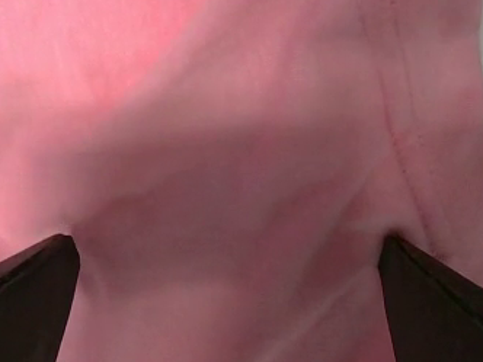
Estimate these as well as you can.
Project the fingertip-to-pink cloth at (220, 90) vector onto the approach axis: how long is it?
1.9 cm
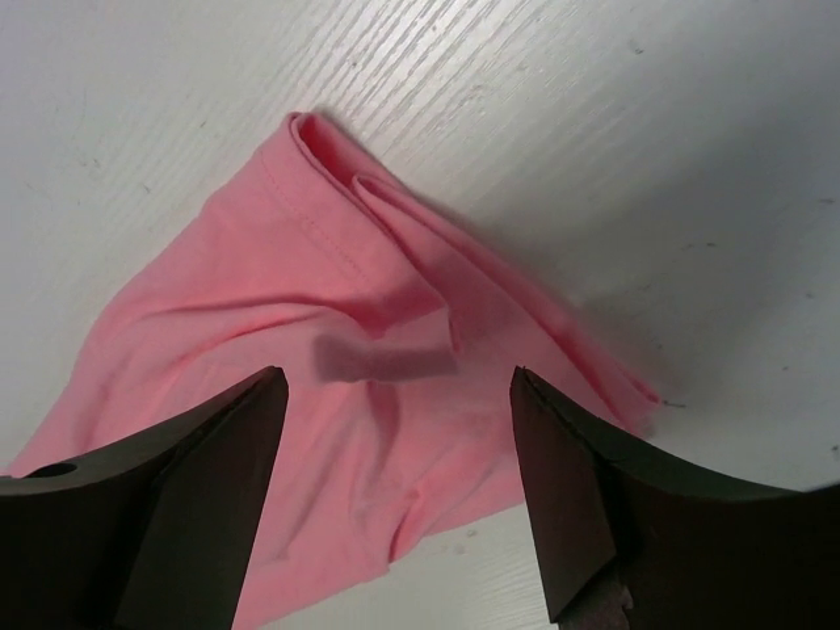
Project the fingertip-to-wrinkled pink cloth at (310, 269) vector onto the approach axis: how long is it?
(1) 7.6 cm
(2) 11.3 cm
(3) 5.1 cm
3
